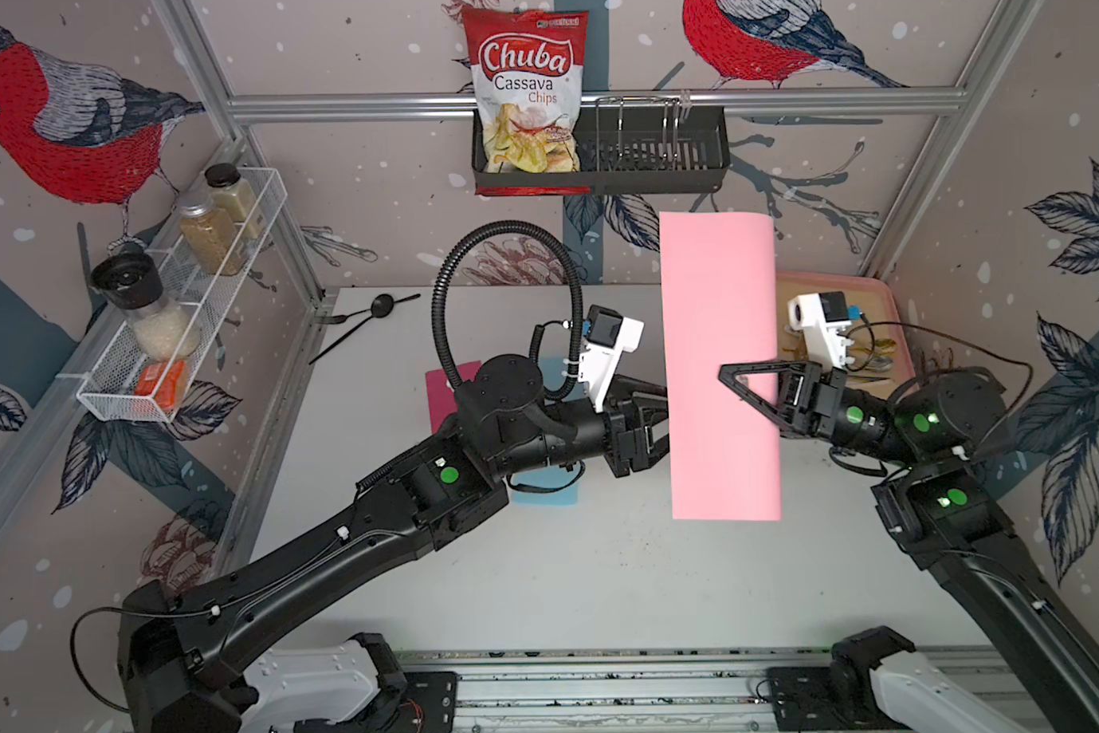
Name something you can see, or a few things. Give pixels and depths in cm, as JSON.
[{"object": "Chuba cassava chips bag", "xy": [527, 67], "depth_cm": 83.2}]
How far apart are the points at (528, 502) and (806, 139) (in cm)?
80.7
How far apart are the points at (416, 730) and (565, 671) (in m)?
0.20
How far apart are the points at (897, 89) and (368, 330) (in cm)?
105.6
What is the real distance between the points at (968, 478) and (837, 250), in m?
0.81
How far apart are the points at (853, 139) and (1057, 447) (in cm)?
59.1
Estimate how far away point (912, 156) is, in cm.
105.7
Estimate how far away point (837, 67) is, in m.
0.94
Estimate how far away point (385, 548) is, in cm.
45.7
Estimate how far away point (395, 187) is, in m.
1.11
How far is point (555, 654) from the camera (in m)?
0.81
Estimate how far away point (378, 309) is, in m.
1.19
